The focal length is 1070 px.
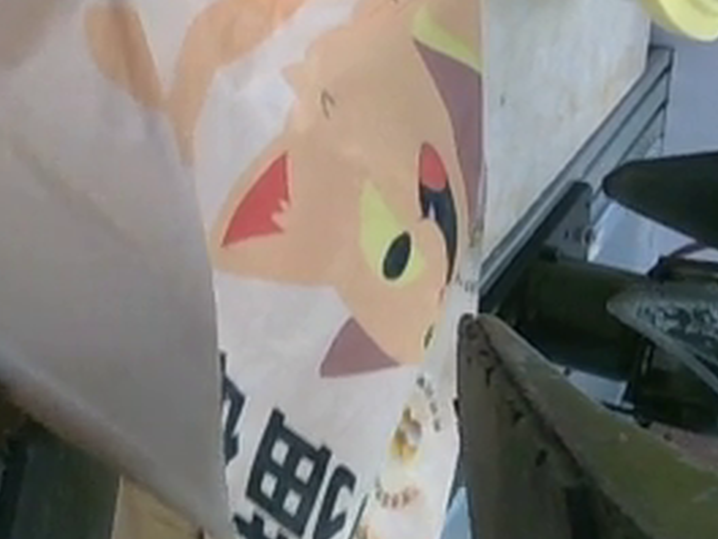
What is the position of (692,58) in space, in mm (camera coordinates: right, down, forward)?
(258, -165, 836)

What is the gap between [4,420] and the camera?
0.102 metres

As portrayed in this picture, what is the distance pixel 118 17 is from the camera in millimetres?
144

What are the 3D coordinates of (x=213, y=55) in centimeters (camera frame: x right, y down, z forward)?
(-2.4, -3.6, 17.5)

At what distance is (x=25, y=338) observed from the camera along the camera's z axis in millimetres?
122

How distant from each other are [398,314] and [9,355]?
0.372ft

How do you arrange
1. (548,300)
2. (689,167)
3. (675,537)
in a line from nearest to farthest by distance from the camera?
(675,537)
(689,167)
(548,300)

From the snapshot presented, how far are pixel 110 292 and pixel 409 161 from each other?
109 millimetres

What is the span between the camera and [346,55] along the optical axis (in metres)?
0.212

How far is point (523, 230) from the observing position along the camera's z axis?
612 millimetres

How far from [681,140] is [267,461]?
0.759 meters

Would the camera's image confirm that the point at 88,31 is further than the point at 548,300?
No

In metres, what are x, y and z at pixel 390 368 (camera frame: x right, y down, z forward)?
(0.006, 0.020, 0.219)

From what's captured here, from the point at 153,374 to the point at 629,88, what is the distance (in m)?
0.674

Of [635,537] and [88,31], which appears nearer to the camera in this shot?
[635,537]

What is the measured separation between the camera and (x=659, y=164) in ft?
0.984

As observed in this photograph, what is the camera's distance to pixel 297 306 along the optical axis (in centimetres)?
19.7

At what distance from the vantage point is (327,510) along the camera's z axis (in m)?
0.198

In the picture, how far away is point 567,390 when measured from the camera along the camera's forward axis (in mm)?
120

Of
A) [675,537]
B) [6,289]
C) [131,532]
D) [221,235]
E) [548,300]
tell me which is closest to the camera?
[675,537]

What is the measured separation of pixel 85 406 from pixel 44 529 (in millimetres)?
22

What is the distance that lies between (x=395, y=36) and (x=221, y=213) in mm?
66

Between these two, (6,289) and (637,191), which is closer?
(6,289)
